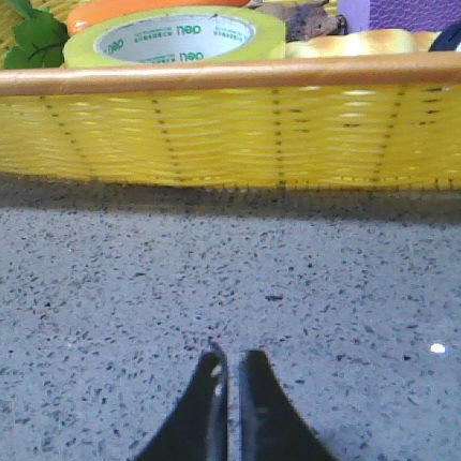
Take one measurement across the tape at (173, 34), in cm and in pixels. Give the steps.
Real size ≈ 11.0 cm
Opposite edges: (68, 40), (286, 30)
Size in pixels = √((286 − 68)² + (40 − 30)²) = 218 px
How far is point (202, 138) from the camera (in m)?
0.214
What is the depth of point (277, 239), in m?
0.222
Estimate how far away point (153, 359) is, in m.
0.177
